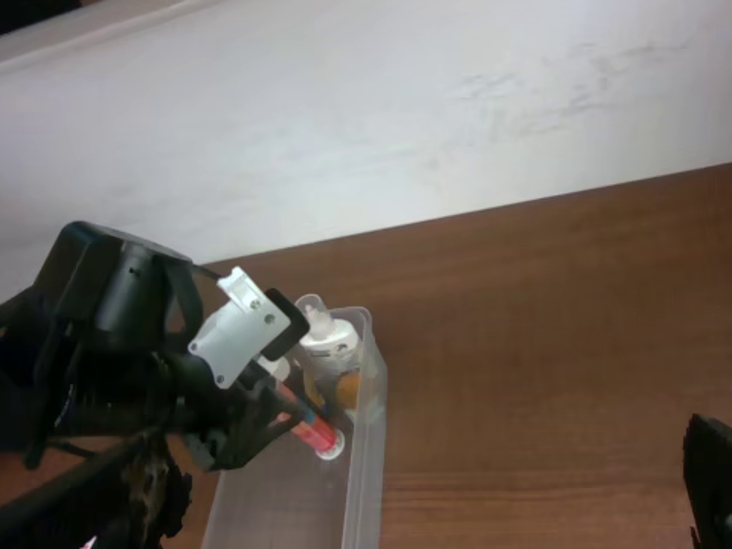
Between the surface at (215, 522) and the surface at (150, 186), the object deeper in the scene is the surface at (150, 186).
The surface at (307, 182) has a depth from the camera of 71.8 centimetres.
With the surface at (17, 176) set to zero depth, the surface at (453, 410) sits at -22.6 centimetres.
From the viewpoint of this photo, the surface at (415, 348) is 60.5 centimetres away.
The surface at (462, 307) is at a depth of 62.1 centimetres.
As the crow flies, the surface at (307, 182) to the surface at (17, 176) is 42.4 centimetres.
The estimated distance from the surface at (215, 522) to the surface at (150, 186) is 47.4 centimetres.
